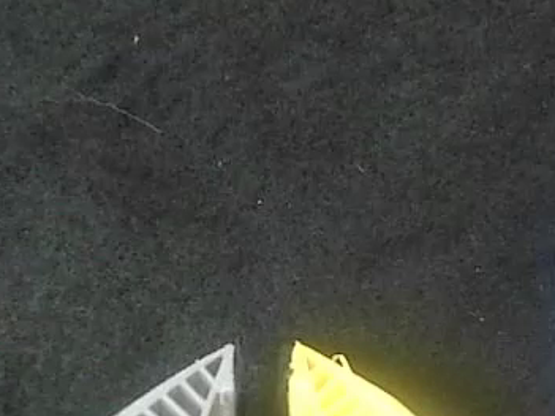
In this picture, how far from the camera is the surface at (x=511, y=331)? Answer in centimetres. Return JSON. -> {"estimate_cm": 14.4}
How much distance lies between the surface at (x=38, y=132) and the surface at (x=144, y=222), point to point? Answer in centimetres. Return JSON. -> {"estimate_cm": 3.1}
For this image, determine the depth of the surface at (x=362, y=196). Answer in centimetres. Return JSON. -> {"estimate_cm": 15.3}
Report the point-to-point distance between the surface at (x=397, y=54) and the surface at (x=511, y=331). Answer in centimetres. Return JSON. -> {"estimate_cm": 6.4}
